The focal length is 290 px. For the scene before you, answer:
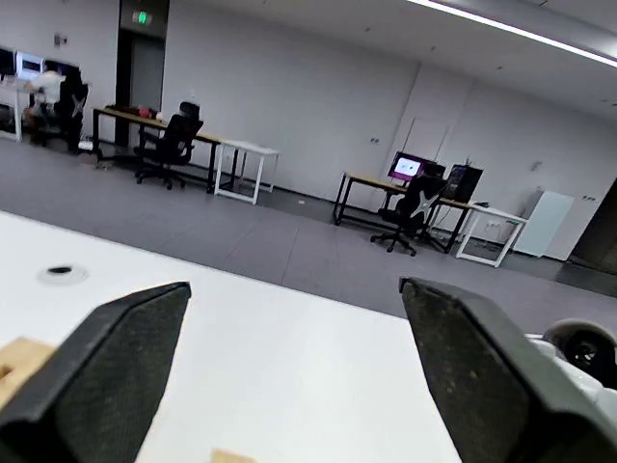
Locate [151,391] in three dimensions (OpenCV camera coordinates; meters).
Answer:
(-0.039, 0.034, 0.075)

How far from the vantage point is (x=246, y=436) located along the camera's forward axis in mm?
241

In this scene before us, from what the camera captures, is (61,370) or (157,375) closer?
(61,370)

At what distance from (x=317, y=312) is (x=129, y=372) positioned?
1.208 ft

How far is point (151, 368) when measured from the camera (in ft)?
0.25

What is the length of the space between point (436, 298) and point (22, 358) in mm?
321

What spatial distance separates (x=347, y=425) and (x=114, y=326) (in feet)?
0.87

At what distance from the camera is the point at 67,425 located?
0.163 ft

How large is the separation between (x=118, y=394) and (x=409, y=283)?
0.08 m

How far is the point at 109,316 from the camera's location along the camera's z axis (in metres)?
0.07

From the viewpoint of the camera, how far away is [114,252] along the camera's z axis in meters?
0.45

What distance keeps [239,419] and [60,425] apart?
23.4 cm

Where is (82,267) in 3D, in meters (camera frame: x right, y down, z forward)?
(-0.302, 0.014, 0.401)

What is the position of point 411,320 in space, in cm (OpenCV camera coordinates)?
(3.5, 2.0, 9.4)

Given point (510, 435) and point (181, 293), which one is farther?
point (181, 293)

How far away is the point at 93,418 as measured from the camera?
0.06 metres

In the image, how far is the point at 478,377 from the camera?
0.06 meters

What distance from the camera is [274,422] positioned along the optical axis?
25.9 cm

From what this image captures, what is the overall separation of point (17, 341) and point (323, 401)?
0.29 meters

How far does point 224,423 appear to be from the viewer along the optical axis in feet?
0.81
